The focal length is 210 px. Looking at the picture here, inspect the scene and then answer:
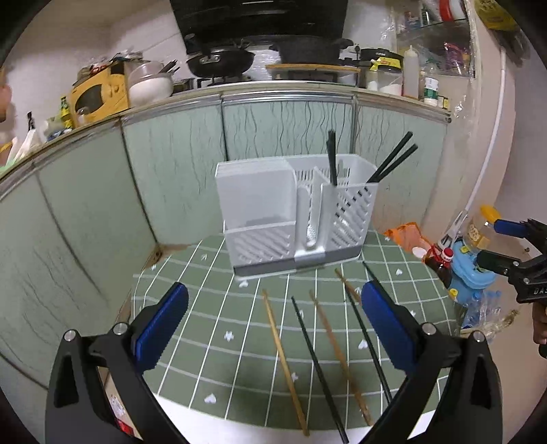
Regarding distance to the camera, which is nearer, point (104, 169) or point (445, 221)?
point (104, 169)

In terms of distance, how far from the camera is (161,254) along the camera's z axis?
1.04m

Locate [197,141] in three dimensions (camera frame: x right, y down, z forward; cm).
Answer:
(-27.7, -31.4, 68.8)

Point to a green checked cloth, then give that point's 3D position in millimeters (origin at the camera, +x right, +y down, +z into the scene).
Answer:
[219, 324], at (-82, 147, 285)

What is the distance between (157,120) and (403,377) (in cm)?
97.6

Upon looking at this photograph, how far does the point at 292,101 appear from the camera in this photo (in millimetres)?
602

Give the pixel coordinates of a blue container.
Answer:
(472, 270)

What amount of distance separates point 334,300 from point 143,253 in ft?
3.03

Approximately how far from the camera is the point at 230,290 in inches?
13.31

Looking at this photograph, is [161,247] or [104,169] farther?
[161,247]

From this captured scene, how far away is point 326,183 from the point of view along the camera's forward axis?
0.996 feet

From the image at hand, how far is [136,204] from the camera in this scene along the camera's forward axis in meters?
0.81

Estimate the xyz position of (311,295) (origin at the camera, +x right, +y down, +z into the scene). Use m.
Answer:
(0.062, 0.112, 0.327)

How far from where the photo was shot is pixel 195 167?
750 mm

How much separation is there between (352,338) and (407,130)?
28.95 inches

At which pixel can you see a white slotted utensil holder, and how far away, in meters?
(294, 219), 0.305 meters

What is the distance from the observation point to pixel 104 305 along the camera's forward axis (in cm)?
56.6

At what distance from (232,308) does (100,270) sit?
637 millimetres

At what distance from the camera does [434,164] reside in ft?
2.19

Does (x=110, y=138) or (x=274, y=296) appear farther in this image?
(x=110, y=138)
